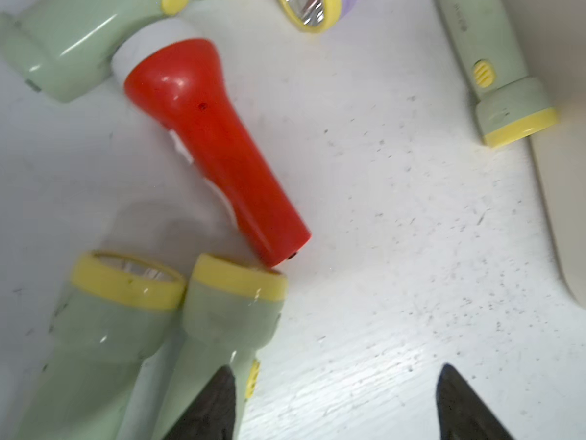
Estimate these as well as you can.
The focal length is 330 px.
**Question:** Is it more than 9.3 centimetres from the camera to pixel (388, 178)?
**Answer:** Yes.

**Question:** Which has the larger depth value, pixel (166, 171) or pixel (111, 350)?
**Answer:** pixel (166, 171)

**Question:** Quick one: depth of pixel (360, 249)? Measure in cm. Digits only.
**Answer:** 20.7

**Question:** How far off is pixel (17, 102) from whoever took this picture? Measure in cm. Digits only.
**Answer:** 17.8

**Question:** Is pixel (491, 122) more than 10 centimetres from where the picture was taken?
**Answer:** Yes.

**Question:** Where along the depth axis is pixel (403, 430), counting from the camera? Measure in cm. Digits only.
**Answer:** 20.6

